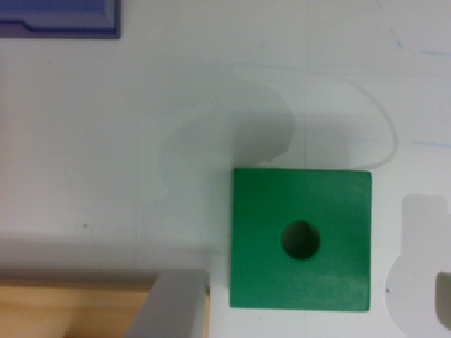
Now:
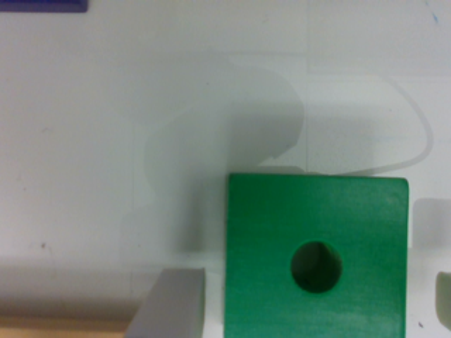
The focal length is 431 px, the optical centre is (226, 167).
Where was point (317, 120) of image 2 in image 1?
[304, 126]
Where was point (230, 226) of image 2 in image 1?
[235, 208]
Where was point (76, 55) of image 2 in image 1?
[111, 74]
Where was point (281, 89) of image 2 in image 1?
[275, 101]
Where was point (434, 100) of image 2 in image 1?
[399, 110]
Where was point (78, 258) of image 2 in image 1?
[112, 236]
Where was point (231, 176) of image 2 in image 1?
[235, 170]
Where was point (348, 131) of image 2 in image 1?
[329, 135]
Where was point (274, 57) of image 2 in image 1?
[269, 75]
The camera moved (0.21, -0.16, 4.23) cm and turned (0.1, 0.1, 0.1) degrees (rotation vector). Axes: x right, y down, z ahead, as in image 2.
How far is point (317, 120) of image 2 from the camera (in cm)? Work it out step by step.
Match in image 1: (304, 126)
Lens distortion: small
With the camera's turn undone = (304, 126) rotated by (-0.1, -0.1, -0.1) degrees = (303, 127)
Parallax in x = 303 − 317 = -14 px
Pixels from centre = 303 − 226 = 77 px
Depth = (focal length × move right − pixels from centre × move ahead) / parallax = (431 × 0.21 − 77 × 4.23) / (-14) = (90.51 − 325.71) / (-14) = -235.2 / (-14) = 16.8 cm
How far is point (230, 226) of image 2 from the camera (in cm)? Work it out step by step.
Match in image 1: (235, 208)
Lens distortion: small
With the camera's turn undone = (235, 208) rotated by (-0.1, -0.1, -0.1) degrees = (234, 209)
Parallax in y = 209 − 226 = -17 px
Pixels from centre = 209 − 167 = 42 px
Depth = (focal length × move down − pixels from centre × move ahead) / parallax = (431 × (-0.16) − 42 × 4.23) / (-17) = (-68.96 − 177.66) / (-17) = -246.62 / (-17) = 14.5 cm
